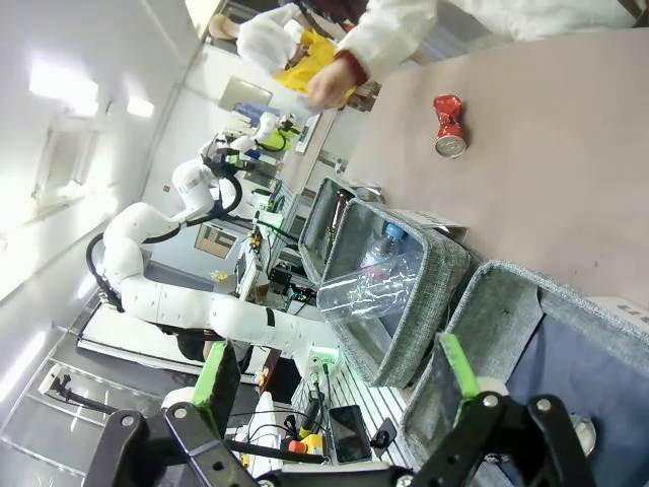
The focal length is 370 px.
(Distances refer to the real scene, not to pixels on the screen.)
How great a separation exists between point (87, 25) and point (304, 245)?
9.737 ft

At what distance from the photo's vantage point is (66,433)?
2.454 meters

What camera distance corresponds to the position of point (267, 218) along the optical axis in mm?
2538

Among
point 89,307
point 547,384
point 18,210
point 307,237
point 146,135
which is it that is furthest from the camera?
point 146,135

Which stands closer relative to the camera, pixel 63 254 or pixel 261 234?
pixel 261 234

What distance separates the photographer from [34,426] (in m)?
2.287

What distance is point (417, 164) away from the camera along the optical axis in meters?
0.712

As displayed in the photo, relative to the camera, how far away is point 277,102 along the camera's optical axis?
5382 millimetres

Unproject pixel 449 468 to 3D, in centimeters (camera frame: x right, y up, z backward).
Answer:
(2.8, -5.0, -7.0)

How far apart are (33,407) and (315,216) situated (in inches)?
134.96

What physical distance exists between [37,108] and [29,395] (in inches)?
101.72

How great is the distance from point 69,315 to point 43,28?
304.1cm

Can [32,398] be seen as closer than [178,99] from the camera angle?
Yes

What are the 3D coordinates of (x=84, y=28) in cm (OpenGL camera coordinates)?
(-202.1, 185.7, -220.2)

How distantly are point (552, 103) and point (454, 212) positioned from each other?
22.7 centimetres

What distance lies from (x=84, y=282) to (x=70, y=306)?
0.382 m

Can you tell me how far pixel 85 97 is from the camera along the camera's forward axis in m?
2.653

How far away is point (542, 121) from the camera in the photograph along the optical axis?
413 millimetres

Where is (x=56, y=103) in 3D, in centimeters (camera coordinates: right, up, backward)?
(-219.1, 119.1, -225.0)

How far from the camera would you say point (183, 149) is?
515.9cm

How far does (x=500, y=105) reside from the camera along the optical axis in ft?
1.656

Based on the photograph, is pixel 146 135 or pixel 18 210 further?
pixel 146 135

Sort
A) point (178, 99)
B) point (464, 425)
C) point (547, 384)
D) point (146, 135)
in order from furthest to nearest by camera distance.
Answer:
point (178, 99) > point (146, 135) > point (547, 384) > point (464, 425)
